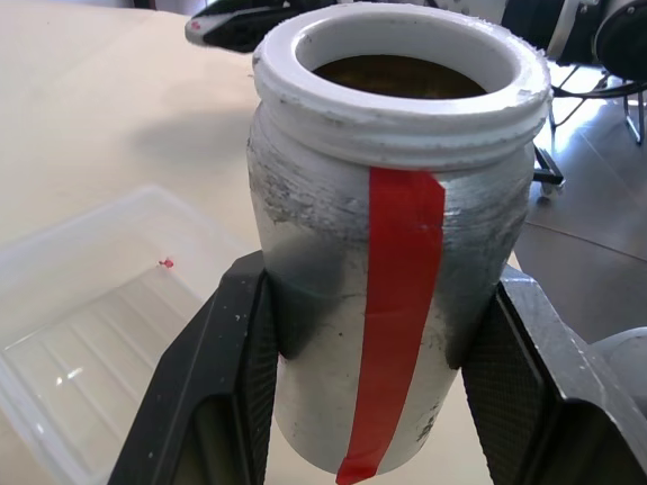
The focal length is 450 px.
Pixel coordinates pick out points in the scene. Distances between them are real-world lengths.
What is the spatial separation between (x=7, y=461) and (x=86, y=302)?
0.077 meters

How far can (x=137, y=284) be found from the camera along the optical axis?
8.89 inches

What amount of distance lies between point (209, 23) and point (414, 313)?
321mm

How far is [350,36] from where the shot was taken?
7.1 centimetres

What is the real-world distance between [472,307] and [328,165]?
0.033 meters

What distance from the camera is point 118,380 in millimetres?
185

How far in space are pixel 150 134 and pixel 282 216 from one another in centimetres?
31.7

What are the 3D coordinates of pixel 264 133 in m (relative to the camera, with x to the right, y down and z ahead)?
(-0.008, -0.015, 0.063)

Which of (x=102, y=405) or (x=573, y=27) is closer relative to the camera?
(x=102, y=405)

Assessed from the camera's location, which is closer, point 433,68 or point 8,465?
point 433,68

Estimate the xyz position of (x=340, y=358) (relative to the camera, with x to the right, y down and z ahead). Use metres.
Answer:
(0.003, 0.020, 0.075)

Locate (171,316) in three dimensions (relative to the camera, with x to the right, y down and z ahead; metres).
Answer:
(-0.072, 0.035, 0.213)

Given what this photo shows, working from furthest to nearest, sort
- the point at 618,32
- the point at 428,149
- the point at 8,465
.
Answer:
1. the point at 618,32
2. the point at 8,465
3. the point at 428,149

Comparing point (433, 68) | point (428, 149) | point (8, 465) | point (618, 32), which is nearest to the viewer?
point (428, 149)

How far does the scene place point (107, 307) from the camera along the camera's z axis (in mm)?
214

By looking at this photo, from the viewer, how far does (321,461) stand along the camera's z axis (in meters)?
0.100

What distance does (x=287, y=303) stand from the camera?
75mm

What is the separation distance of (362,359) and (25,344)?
0.598ft

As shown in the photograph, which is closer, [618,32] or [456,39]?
[456,39]

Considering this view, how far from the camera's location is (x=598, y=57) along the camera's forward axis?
0.298 meters

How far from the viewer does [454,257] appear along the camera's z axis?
6.0 centimetres

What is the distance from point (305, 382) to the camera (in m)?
0.086
